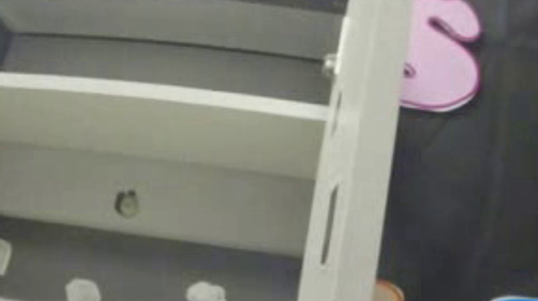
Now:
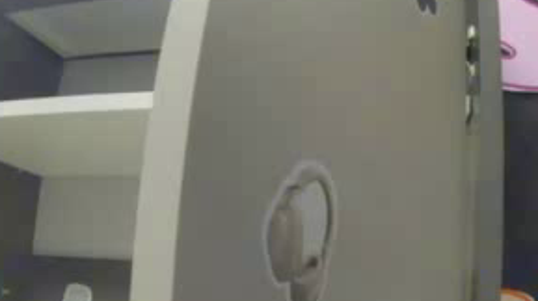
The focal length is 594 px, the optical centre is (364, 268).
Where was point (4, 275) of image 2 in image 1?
out of view
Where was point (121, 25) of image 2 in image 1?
[68, 12]
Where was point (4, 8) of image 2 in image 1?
out of view
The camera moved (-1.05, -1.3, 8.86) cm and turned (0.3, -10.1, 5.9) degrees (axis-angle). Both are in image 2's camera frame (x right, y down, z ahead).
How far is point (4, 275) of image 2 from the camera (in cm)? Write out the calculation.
Same point in image 1: out of view, so can't triangulate
Depth ≈ 57.2 cm
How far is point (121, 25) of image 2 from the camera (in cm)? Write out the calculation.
Same point in image 1: (68, 12)
Lens distortion: too large to triangulate
Depth ≈ 53.2 cm
